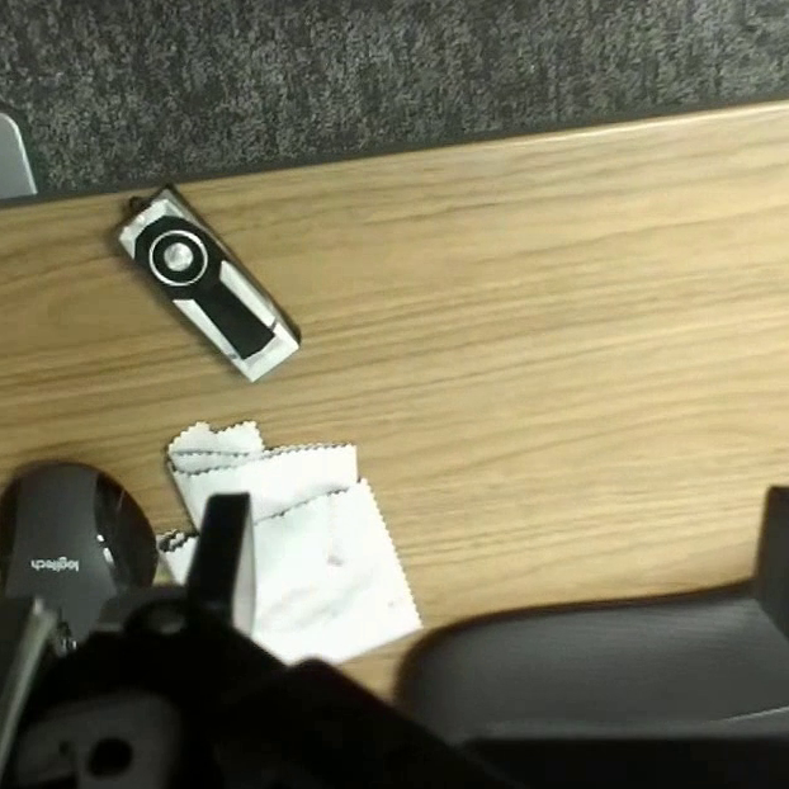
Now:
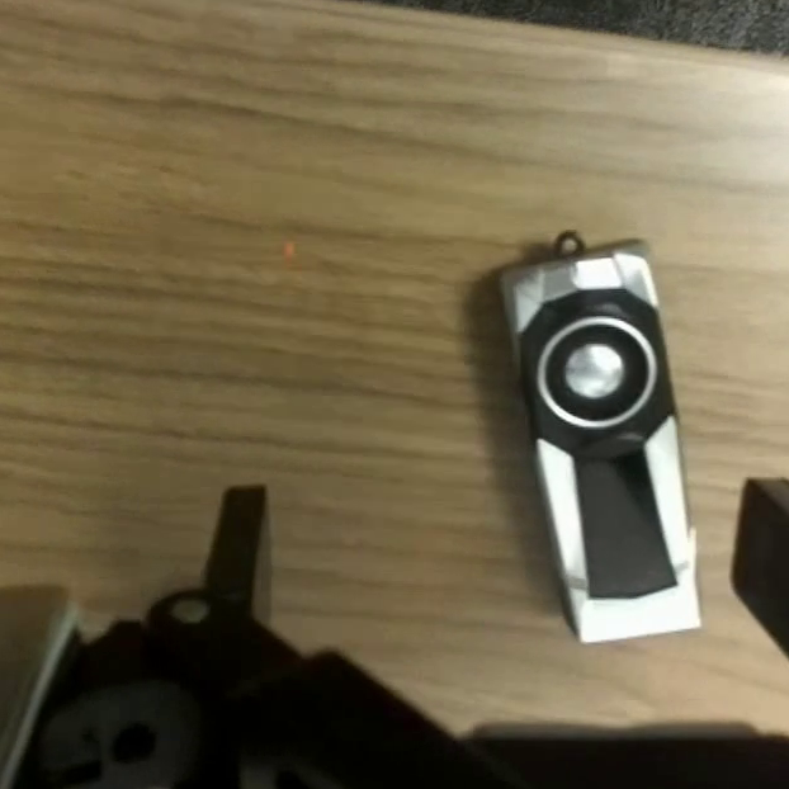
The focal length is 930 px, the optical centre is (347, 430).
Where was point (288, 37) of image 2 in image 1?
[504, 161]
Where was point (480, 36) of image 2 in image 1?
[604, 134]
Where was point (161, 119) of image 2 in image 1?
[443, 219]
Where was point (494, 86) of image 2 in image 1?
[616, 157]
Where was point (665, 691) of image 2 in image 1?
[758, 426]
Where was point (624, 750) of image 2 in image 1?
on the gripper
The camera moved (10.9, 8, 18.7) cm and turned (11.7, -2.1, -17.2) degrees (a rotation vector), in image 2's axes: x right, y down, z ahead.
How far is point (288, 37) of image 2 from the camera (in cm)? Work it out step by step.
Same point in image 1: (504, 161)
Lens distortion: small
With the camera's turn undone = (504, 161) rotated by (-11.7, 2.1, 17.2) degrees = (577, 415)
Disparity in y = 415 − 37 = 378 px
Pixels from centre = 415 − 430 = -15 px
Depth = (focal length × move down − pixels from centre × move ahead) ÷ disparity = (930 × 8 − (-15) × 18.7) ÷ 378 = (7440 − (-280.5)) ÷ 378 = 7720.5 ÷ 378 = 20.4 cm
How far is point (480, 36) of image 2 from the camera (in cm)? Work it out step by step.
Same point in image 1: (604, 134)
Lens distortion: small
With the camera's turn undone = (604, 134) rotated by (-11.7, 2.1, 17.2) degrees = (678, 419)
Disparity in y = 419 − 36 = 383 px
Pixels from centre = 419 − 430 = -11 px
Depth = (focal length × move down − pixels from centre × move ahead) ÷ disparity = (930 × 8 − (-11) × 18.7) ÷ 383 = (7440 − (-205.7)) ÷ 383 = 7645.7 ÷ 383 = 20.0 cm
